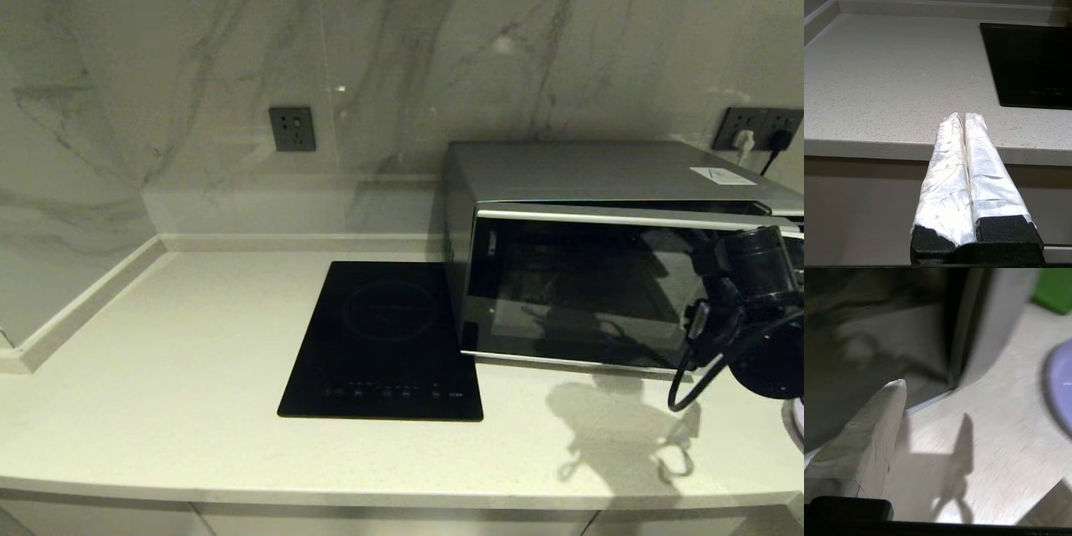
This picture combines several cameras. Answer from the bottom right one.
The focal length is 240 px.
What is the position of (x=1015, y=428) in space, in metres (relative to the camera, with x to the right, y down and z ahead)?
(0.100, 0.034, 0.298)

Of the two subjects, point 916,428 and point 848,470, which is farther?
point 916,428

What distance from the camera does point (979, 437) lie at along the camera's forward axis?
0.292 metres

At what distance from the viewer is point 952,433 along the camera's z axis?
293 millimetres

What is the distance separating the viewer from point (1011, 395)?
31.5 cm

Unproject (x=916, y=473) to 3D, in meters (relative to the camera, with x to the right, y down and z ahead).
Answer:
(-0.023, 0.080, 0.274)

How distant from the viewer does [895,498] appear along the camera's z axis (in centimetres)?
26.4

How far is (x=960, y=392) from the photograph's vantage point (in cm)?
31.4

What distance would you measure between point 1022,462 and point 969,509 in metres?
0.084

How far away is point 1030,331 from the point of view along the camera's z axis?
365 millimetres

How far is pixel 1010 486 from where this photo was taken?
27.0 cm

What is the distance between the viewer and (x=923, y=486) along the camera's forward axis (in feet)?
0.882

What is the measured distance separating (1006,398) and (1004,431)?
4.6cm

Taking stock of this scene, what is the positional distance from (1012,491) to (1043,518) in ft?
0.155

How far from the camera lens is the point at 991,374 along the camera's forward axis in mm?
328

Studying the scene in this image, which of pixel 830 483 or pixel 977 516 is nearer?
pixel 830 483

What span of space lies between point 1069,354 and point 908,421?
0.878 ft

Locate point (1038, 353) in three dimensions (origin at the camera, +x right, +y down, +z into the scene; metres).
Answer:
(0.152, -0.074, 0.349)

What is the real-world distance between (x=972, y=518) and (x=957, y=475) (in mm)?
47

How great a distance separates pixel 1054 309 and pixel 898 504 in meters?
0.385
